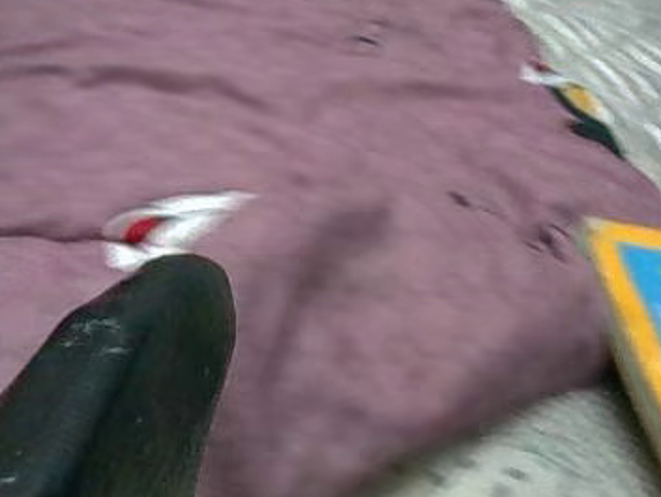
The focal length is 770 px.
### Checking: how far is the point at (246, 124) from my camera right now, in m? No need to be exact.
The point at (246, 124) sits about 0.42 metres away.

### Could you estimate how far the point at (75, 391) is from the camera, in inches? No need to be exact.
The camera is 3 inches from the point at (75, 391).

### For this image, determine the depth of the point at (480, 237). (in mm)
Approximately 298 millimetres.

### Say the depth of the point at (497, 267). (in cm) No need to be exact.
It's about 29 centimetres away.

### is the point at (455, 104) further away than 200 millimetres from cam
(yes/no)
Yes.

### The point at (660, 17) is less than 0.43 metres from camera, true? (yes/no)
No.

